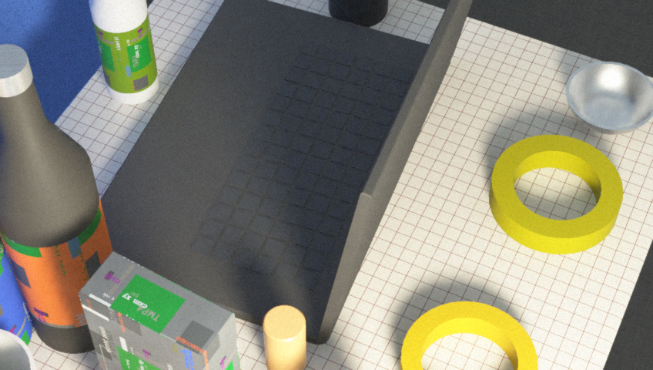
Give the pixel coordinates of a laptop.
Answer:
[276, 157]

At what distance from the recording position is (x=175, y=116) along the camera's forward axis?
1.12 metres

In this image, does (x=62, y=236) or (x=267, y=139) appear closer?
(x=62, y=236)

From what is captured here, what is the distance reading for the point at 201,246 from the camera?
1.03 metres

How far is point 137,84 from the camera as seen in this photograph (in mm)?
1126

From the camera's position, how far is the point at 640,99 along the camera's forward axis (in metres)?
1.13

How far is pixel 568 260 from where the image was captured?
3.405 feet

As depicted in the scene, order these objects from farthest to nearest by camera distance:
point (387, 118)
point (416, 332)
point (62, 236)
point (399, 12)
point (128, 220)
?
point (399, 12) > point (387, 118) > point (128, 220) > point (416, 332) > point (62, 236)

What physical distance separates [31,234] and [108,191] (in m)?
0.22

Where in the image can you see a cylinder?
[285, 338]

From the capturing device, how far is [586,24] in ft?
7.71

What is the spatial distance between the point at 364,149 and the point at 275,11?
0.20m

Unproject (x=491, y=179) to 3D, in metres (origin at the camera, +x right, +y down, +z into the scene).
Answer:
(0.144, -0.004, 1.061)

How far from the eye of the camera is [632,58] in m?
2.29

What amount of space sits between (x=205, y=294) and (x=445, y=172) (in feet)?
0.81

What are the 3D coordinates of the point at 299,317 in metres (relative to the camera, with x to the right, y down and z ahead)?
(-0.020, 0.101, 0.932)

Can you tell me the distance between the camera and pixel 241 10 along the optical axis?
3.953 ft

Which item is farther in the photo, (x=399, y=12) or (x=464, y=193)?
(x=399, y=12)

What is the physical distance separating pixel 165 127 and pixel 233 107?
0.215ft
